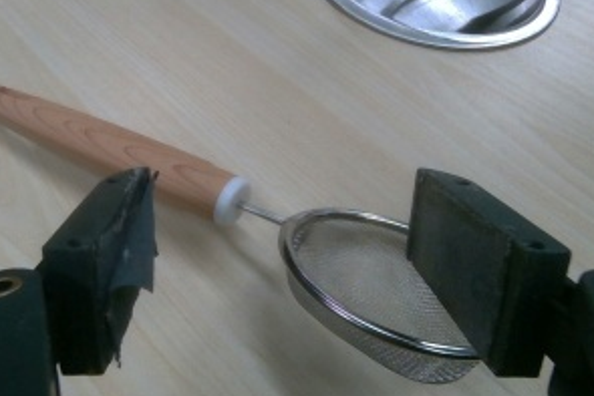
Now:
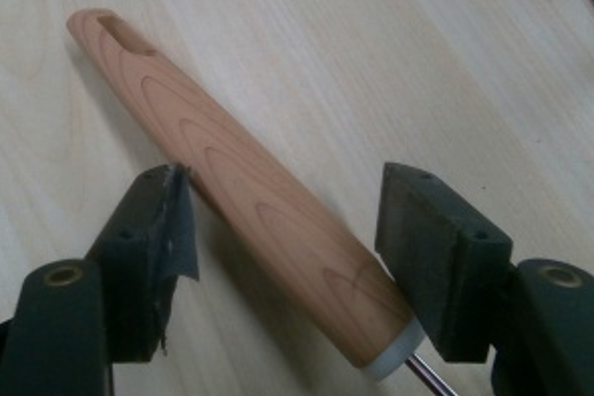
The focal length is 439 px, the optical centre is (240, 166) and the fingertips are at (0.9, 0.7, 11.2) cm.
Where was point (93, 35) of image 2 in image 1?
out of view
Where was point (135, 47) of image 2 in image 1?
[22, 97]
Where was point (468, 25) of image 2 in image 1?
[258, 35]
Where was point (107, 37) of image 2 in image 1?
[2, 95]
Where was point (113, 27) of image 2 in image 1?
[4, 90]
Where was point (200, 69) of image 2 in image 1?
[82, 101]
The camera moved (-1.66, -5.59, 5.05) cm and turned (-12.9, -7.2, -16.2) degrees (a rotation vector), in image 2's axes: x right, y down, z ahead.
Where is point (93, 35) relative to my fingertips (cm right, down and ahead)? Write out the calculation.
Same point in image 1: out of view, so can't triangulate
Depth by eye ≈ 12.2 cm
Right of the camera = (x − centre x) × depth ÷ focal length = (93 − 240) × 12.2 ÷ 439 = -4.1 cm
Down from the camera = (y − centre y) × depth ÷ focal length = (35 − 166) × 12.2 ÷ 439 = -3.6 cm
Offset = (right, down, depth) − fingertips = (-4.1, -3.6, 12.2) − (0.9, 0.7, 11.2) = (-5.0, -4.3, 1.0) cm
If I closed now, would that point be between the fingertips? no
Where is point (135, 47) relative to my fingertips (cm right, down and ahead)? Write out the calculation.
Same point in image 1: (22, 97)
Lens distortion: small
With the camera's turn undone = (22, 97) rotated by (12.9, 7.2, 16.2) degrees = (115, -56)
Shift in y = -56 − 47 = -103 px
Pixels from centre = -56 − 166 = -222 px
Depth = (focal length × move down − pixels from centre × move ahead) ÷ shift = (439 × (-5.59) − (-222) × 5.05) ÷ (-103) = (-2454.01 − (-1121.1)) ÷ (-103) = -1332.91 ÷ (-103) = 12.9 cm
Right of the camera = (x − centre x) × depth ÷ focal length = (135 − 240) × 12.9 ÷ 439 = -3.1 cm
Down from the camera = (y − centre y) × depth ÷ focal length = (47 − 166) × 12.9 ÷ 439 = -3.5 cm
Offset = (right, down, depth) − fingertips = (-3.1, -3.5, 12.9) − (0.9, 0.7, 11.2) = (-4.0, -4.2, 1.7) cm
If I closed now, would that point be between the fingertips? no
